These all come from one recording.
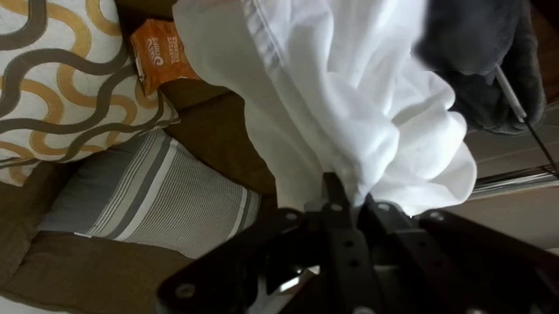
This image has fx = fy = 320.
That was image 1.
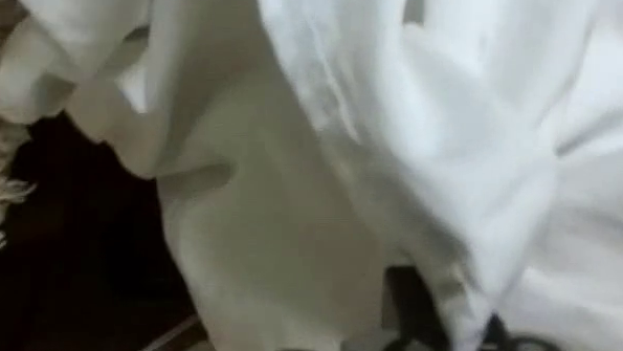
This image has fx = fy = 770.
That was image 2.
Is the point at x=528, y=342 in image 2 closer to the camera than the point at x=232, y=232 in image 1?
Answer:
Yes
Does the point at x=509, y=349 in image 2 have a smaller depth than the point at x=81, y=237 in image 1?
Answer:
Yes
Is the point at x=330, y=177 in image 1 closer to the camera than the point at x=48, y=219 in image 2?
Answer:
Yes
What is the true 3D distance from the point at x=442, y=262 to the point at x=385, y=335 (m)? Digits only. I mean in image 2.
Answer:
0.018
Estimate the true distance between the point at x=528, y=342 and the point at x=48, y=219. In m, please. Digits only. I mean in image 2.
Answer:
0.355
